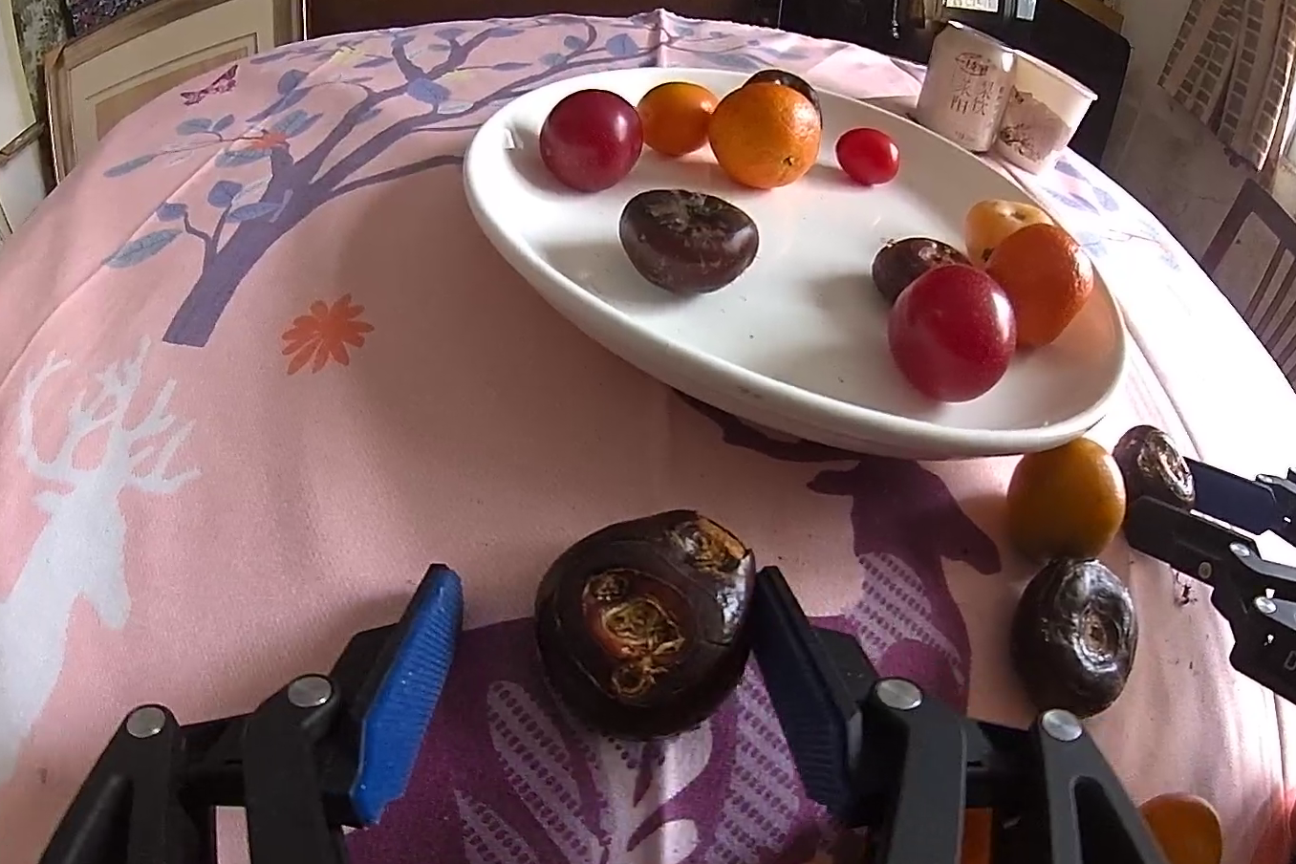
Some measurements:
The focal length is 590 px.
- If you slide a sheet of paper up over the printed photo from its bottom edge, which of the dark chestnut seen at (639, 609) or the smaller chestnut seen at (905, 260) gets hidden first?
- The dark chestnut
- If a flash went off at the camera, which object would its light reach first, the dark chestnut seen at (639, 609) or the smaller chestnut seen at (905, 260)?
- The dark chestnut
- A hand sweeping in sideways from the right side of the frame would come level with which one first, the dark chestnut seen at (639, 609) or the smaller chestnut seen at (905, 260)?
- The smaller chestnut
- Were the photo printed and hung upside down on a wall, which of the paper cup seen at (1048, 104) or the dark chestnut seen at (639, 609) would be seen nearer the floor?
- The paper cup
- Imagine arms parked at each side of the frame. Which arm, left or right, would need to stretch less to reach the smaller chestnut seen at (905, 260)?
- Right
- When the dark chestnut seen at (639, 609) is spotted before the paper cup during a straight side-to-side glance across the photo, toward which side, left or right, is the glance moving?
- Right
